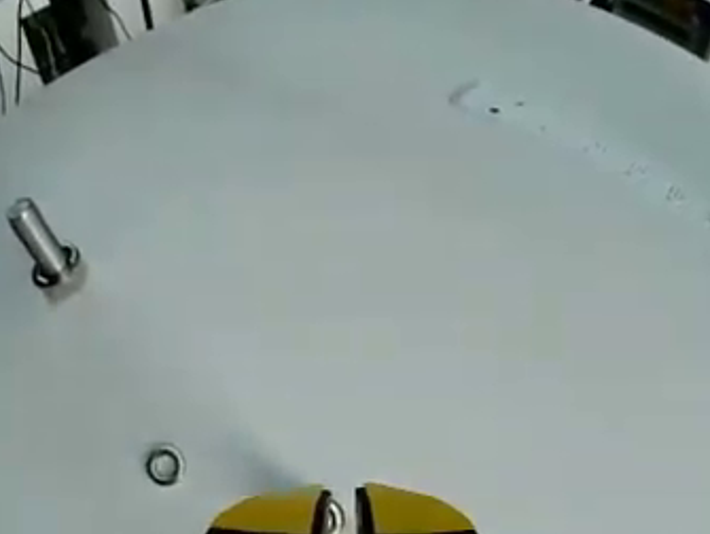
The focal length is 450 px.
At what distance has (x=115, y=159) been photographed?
0.323 m

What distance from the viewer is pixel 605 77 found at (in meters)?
0.451

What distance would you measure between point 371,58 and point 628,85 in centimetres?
32.1

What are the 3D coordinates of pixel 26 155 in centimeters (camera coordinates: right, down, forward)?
(-31.7, -11.3, 34.0)

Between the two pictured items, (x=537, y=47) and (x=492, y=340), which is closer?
(x=492, y=340)

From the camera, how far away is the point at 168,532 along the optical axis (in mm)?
158

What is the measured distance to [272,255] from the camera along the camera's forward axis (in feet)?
0.847

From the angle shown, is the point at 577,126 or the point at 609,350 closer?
the point at 609,350

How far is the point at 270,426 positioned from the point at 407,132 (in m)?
0.246

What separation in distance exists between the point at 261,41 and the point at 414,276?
37.1 centimetres

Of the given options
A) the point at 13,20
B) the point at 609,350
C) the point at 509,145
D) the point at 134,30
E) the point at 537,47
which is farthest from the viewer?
the point at 134,30

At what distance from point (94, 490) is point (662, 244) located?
1.271 feet

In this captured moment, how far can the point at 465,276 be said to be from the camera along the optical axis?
251mm

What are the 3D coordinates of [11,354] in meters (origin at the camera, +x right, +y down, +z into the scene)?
(-0.207, 0.051, 0.208)

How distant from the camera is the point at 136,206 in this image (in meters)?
0.286

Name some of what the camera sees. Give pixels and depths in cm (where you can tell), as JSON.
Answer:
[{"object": "upright threaded steel stud", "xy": [45, 242], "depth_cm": 21.1}, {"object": "small silver washer", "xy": [338, 518]}]

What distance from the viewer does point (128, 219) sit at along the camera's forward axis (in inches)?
10.96

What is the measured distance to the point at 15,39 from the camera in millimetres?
1296
